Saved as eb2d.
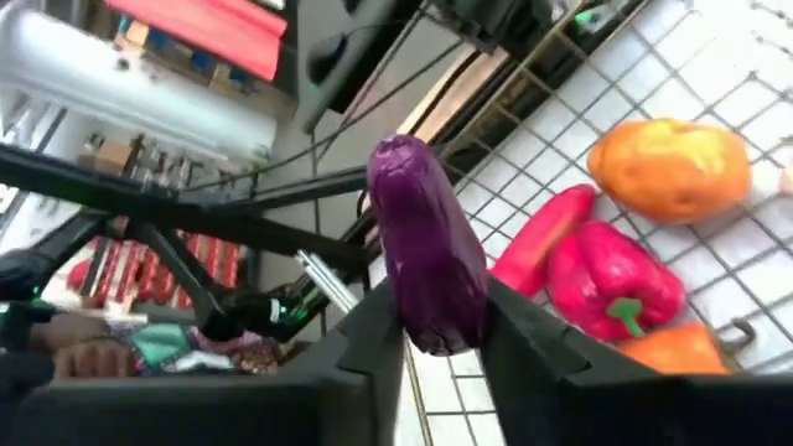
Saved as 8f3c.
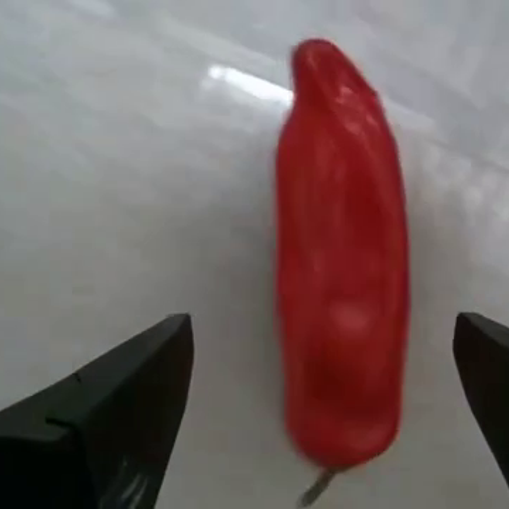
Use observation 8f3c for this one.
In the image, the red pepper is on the right.
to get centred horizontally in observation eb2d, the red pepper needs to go left.
